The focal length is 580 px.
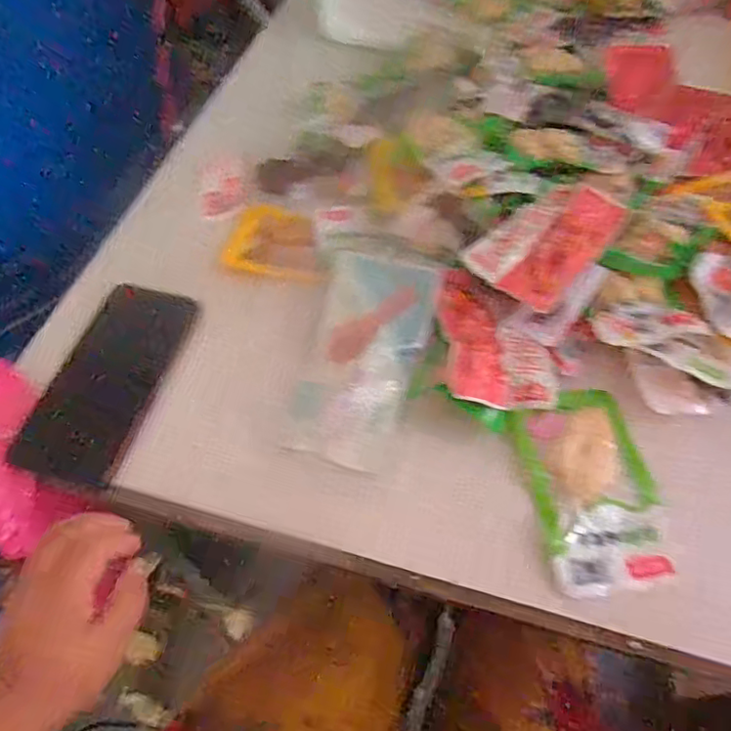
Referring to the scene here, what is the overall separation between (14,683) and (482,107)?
56.2 centimetres

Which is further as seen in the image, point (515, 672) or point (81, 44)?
point (81, 44)

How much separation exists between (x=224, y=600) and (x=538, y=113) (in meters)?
0.495

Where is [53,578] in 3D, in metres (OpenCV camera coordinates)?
(-0.176, 0.120, 0.329)

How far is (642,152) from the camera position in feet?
1.704

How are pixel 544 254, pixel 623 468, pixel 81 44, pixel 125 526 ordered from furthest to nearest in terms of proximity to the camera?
pixel 81 44 → pixel 544 254 → pixel 623 468 → pixel 125 526

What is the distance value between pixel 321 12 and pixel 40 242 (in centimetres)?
45.6

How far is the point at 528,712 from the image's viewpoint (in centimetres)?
40.4

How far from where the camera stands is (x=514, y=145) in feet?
1.699

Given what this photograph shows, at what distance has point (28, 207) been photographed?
734mm

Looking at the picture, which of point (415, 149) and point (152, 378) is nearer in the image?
point (152, 378)

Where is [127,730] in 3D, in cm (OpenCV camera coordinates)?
(-13.6, 20.8, 33.3)

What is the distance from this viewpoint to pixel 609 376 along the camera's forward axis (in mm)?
428

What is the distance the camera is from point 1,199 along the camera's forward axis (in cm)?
70.3

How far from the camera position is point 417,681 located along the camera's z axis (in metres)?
0.418

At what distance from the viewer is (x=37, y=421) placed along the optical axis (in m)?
0.406

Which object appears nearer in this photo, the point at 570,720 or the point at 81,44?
the point at 570,720

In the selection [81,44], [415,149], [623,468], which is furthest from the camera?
[81,44]

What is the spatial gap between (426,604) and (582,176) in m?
0.375

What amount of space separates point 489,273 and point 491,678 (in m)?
0.297

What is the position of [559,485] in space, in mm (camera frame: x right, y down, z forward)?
(129, 80, 387)

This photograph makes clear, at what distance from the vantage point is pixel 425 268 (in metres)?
0.465

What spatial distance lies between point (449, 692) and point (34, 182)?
2.388 ft
